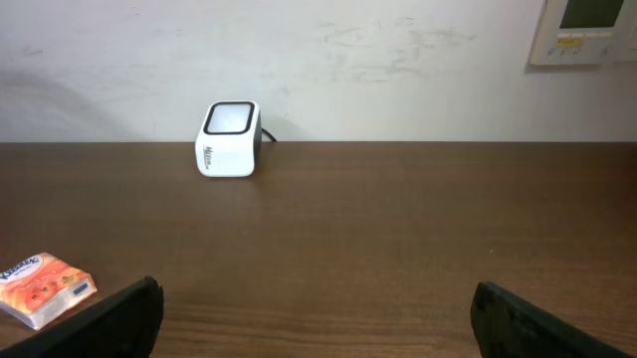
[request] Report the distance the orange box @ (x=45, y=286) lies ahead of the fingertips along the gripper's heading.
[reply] 14.6 cm
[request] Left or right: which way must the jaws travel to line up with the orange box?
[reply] Left
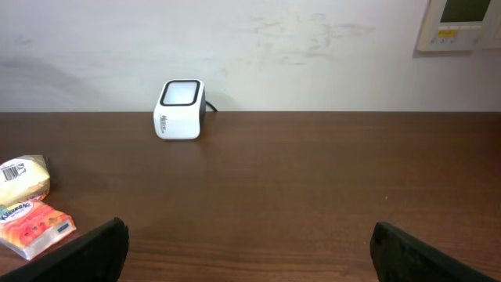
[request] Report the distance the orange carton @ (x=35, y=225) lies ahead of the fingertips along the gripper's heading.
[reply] 14.6 cm
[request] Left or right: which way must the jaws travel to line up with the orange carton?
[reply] Left
